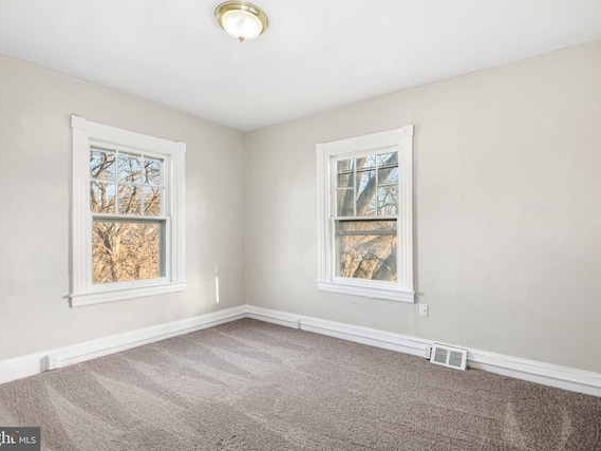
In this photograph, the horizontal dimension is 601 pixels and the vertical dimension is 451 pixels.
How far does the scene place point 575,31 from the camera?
2337 mm

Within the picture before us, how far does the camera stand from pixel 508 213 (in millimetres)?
2783

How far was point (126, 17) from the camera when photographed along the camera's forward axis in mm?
2256

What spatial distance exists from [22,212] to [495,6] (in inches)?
149

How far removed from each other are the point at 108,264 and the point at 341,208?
2.51 m

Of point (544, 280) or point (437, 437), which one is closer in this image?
point (437, 437)

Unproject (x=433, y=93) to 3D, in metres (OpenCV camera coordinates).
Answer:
(1.26, -1.25, 3.18)

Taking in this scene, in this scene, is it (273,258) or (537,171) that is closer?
(537,171)

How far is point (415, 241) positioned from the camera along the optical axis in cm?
328

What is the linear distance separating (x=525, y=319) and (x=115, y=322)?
3699 millimetres

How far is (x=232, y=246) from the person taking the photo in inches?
179

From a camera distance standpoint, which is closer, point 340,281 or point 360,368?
point 360,368

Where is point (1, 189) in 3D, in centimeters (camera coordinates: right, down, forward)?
(-235, -28, 270)

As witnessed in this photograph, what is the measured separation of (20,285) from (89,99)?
5.71 feet

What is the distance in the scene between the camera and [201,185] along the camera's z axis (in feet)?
13.6

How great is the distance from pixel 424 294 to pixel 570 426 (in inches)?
54.5

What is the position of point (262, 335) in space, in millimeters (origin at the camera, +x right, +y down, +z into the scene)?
(-430, 1249, 3858)

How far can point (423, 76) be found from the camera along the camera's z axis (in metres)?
3.05

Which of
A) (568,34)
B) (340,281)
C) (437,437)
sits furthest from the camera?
(340,281)

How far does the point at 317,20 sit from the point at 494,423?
2834mm

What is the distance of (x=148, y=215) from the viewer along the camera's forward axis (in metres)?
3.69

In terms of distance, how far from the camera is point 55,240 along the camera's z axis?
298 cm

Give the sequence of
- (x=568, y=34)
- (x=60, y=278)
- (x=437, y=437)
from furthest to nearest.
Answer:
1. (x=60, y=278)
2. (x=568, y=34)
3. (x=437, y=437)
